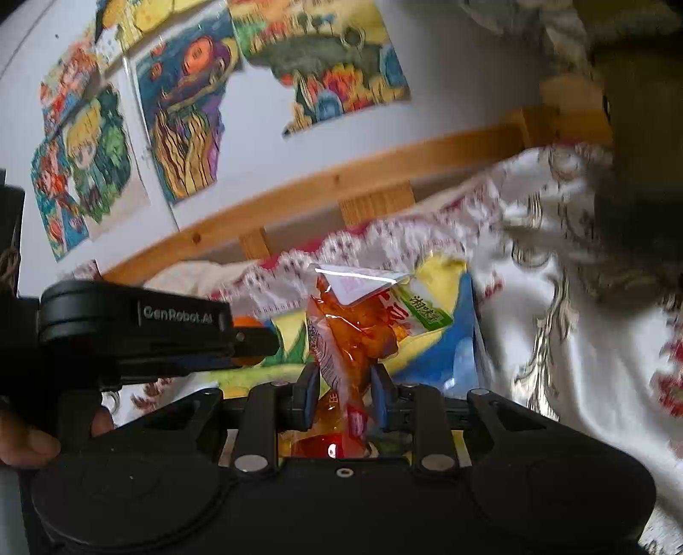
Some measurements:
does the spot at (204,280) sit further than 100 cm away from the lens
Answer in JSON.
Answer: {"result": false}
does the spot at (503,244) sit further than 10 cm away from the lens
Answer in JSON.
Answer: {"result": true}
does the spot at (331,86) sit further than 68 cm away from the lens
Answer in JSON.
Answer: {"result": false}
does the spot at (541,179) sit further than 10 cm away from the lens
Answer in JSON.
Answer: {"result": true}
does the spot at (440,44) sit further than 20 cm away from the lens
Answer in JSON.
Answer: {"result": true}
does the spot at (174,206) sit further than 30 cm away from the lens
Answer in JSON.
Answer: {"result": true}
